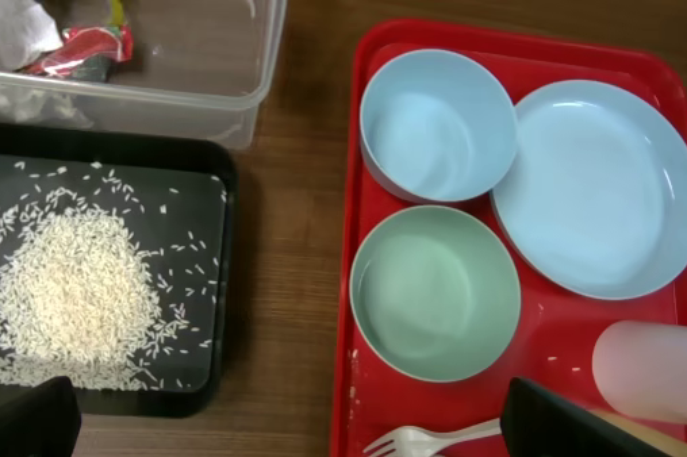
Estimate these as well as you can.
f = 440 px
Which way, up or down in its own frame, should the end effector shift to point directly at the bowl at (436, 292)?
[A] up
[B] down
[B]
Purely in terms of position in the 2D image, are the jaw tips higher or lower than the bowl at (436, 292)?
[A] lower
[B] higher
[A]
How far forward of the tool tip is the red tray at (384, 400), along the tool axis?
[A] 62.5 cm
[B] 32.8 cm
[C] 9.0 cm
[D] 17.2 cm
[D]
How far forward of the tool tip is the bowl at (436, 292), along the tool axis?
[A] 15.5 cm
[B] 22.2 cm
[B]
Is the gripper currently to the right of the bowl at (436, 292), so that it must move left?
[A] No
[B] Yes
[A]
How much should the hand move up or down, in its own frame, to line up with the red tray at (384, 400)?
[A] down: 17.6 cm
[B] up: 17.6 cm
[A]
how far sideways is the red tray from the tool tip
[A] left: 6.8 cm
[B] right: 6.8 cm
[B]
